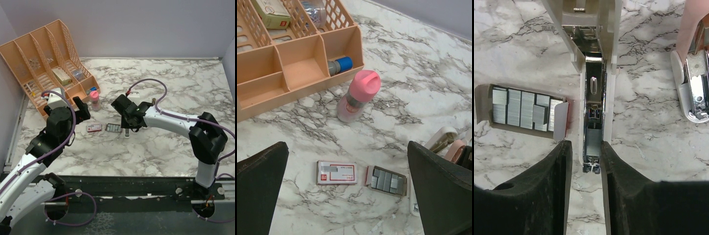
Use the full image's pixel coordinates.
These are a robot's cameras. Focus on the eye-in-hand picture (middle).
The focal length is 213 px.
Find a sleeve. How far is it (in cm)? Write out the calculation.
Location: (337, 172)
Edges: (316, 172), (357, 172)
Apparent size = 357 - 316 = 41 px
True size ≈ 6.9 cm
Depth = focal length · true size / apparent size = 213 · 6.9 / 41 = 35.8 cm
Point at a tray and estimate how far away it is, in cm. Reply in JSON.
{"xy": [258, 100], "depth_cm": 36.3}
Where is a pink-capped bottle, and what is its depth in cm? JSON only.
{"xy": [358, 95], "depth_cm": 32.0}
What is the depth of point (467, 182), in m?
0.077
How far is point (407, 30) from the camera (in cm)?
58.3
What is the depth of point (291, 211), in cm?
32.7
